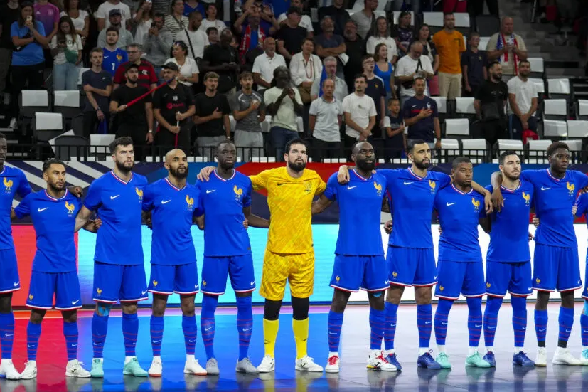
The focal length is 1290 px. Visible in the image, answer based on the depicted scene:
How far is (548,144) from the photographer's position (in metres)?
21.5

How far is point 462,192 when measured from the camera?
1374 centimetres

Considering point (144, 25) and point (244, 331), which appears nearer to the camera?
point (244, 331)

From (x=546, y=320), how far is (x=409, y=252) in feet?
5.83

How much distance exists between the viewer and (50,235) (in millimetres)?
12723

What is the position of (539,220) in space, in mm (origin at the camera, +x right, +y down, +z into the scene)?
(2686, 265, 14166)

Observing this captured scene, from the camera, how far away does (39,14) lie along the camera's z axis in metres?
20.9

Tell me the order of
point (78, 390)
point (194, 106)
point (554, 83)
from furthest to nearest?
point (554, 83), point (194, 106), point (78, 390)

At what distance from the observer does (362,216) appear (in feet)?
43.9

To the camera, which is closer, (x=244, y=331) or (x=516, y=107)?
(x=244, y=331)

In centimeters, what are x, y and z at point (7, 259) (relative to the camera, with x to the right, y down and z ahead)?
(-279, 62, 1264)

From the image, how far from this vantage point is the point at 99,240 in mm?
12925

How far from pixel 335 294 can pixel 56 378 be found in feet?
9.70

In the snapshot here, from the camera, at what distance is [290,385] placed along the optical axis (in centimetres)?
1240

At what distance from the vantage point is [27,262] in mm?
18333

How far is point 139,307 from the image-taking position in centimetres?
1862

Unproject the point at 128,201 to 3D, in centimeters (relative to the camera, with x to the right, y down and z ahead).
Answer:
(-165, 6, 1291)

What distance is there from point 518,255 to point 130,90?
24.9 ft

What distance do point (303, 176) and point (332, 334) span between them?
65.3 inches

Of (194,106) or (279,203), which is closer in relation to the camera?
(279,203)

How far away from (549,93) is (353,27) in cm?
422

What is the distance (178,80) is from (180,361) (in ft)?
22.0

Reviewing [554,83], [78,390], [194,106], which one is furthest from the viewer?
[554,83]
